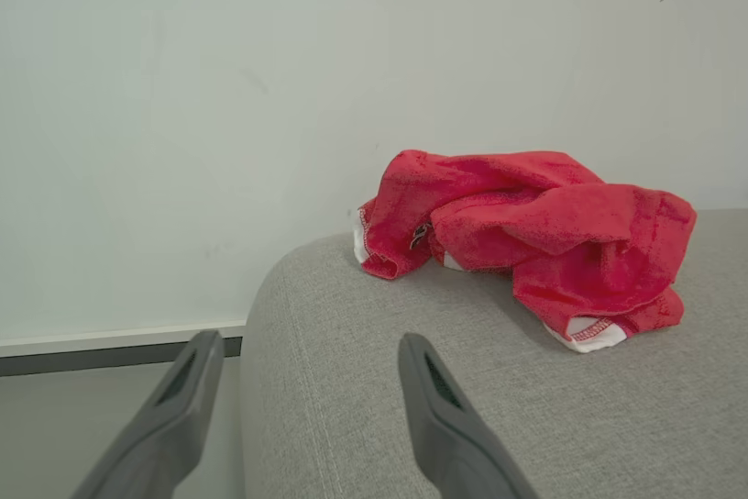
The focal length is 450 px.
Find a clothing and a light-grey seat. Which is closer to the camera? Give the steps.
Clothing: pixel (514, 214), depth ≈ 24.4 cm
Light-grey seat: pixel (702, 440), depth ≈ 19.7 cm
Comparison: 19.7 < 24.4
Closer: light-grey seat
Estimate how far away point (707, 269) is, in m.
0.311
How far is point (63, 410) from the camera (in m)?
0.670
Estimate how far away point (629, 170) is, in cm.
70.2
